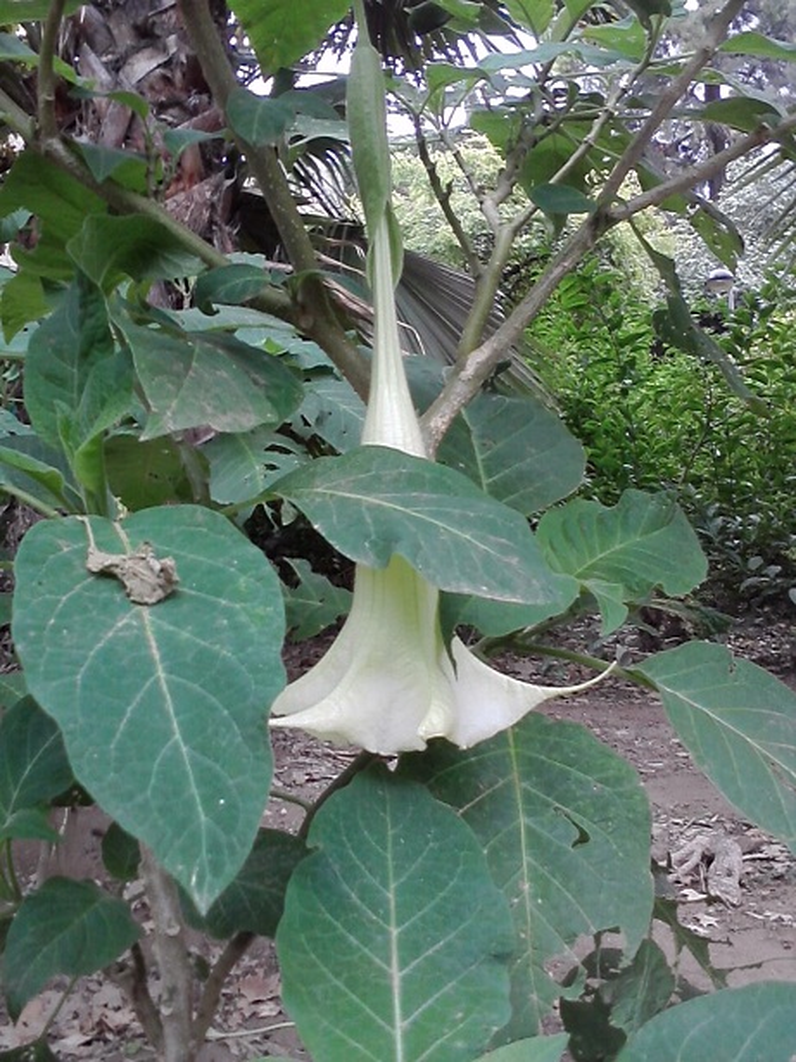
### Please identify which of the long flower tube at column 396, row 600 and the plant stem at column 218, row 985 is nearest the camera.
the long flower tube

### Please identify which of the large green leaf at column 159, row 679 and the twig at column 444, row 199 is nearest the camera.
the large green leaf

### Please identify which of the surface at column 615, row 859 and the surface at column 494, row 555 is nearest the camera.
the surface at column 494, row 555

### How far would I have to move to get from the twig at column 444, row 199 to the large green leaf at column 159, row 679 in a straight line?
around 16.0 inches

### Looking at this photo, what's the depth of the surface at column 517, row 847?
around 28.1 inches

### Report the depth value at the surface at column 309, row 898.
around 25.1 inches

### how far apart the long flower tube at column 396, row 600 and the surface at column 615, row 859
around 6.3 inches

